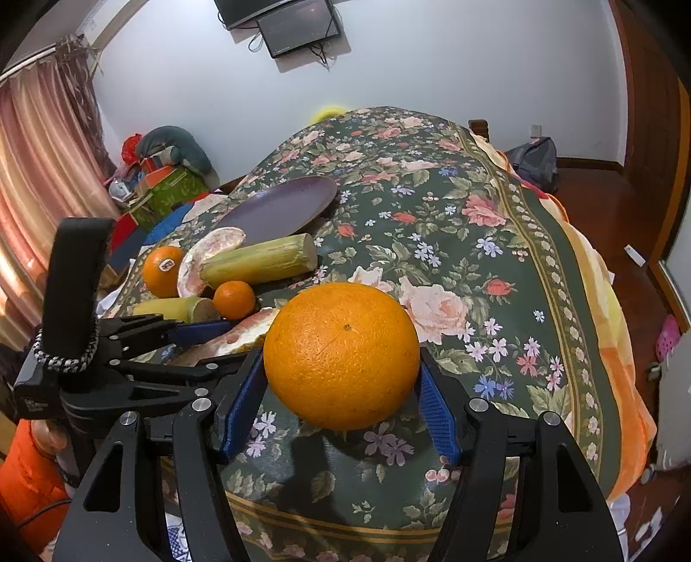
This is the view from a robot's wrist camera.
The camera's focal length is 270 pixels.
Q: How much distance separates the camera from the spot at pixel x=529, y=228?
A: The camera is separated from the spot at pixel x=529, y=228 by 21.6 cm.
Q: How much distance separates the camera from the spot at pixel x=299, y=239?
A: The camera is separated from the spot at pixel x=299, y=239 by 22.1 cm.
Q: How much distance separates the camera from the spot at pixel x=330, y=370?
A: The camera is separated from the spot at pixel x=330, y=370 by 8.3 cm.
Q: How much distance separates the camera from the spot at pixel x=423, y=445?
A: The camera is separated from the spot at pixel x=423, y=445 by 12.1 cm.
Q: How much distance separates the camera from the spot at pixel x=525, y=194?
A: The camera is separated from the spot at pixel x=525, y=194 by 25.6 cm.
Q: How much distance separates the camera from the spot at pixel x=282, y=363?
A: The camera is separated from the spot at pixel x=282, y=363 by 9.0 cm.
